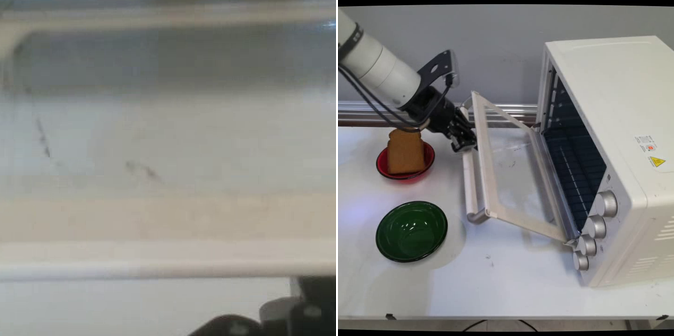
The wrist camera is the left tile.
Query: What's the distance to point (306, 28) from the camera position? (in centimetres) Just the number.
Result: 39.1
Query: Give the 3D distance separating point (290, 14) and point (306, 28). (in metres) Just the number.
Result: 0.013
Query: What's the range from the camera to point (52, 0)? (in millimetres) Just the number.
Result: 403
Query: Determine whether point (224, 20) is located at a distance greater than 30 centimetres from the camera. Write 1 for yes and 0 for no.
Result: 1
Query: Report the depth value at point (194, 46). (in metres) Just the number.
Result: 0.391
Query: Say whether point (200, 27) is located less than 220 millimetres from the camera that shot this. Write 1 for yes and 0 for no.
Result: 0
